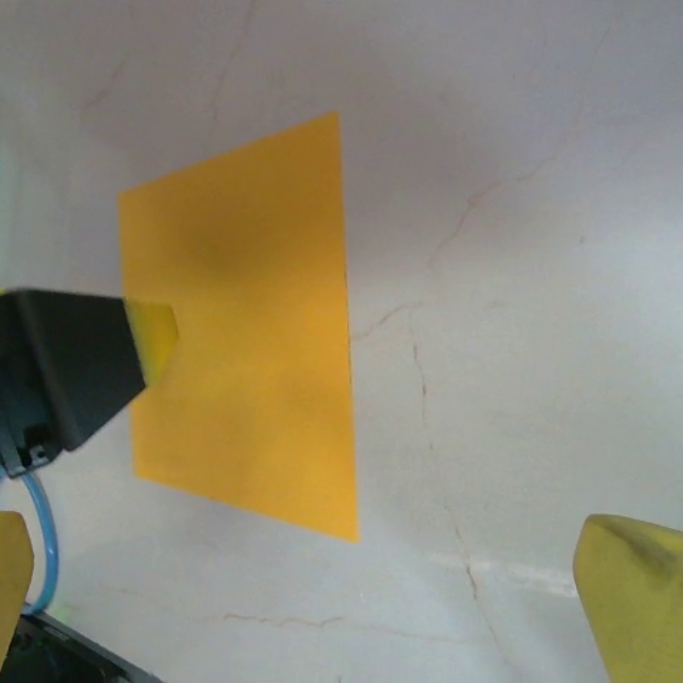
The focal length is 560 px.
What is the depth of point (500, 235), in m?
0.201
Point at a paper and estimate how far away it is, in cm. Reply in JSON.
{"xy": [234, 238], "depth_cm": 30.2}
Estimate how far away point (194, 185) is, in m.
0.322
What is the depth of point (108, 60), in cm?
38.0
